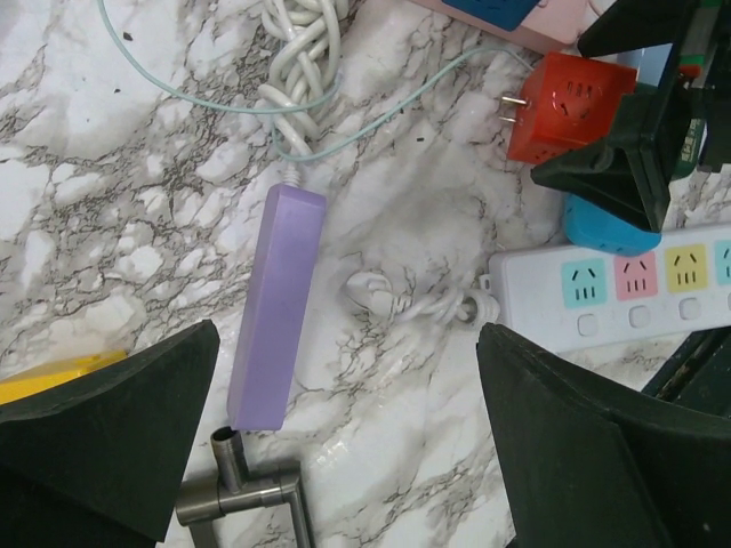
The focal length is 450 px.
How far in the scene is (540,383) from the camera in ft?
0.313

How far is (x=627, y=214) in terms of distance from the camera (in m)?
0.251

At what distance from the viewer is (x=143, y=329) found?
31.9cm

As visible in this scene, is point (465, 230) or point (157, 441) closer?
point (157, 441)

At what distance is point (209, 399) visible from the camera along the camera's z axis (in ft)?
1.075

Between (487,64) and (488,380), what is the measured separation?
287 millimetres

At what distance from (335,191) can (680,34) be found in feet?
0.719

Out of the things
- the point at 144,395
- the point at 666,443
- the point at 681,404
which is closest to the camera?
the point at 666,443

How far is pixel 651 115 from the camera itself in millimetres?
165

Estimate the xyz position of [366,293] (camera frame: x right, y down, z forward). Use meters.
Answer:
(-0.002, 0.010, 0.306)

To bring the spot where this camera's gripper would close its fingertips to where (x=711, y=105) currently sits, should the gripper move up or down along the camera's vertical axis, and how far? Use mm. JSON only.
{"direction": "up", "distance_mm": 87}

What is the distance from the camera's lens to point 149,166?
1.032 feet

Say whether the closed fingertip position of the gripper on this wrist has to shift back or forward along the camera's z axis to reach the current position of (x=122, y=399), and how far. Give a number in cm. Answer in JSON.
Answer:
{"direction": "back", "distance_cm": 5.8}

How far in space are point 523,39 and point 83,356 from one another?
393 millimetres

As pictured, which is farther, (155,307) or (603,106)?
(155,307)

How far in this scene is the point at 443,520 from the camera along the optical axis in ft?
1.160

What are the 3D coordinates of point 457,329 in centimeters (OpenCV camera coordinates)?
(6.9, 3.9, 34.7)

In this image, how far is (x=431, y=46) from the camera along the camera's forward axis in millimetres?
334

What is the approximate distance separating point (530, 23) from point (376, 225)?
18.0 centimetres

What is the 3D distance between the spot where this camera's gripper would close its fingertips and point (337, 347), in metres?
0.191

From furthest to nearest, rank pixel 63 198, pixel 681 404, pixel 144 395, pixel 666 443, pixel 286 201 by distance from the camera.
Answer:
pixel 681 404, pixel 63 198, pixel 286 201, pixel 144 395, pixel 666 443

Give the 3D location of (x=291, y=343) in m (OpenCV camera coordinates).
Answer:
(-0.049, 0.040, 0.284)

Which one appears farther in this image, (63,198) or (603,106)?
(63,198)

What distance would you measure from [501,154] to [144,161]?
0.264 meters

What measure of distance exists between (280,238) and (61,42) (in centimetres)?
21.0

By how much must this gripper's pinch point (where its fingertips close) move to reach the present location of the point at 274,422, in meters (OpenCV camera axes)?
(-0.054, 0.073, 0.136)

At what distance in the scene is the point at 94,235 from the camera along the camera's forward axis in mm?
312
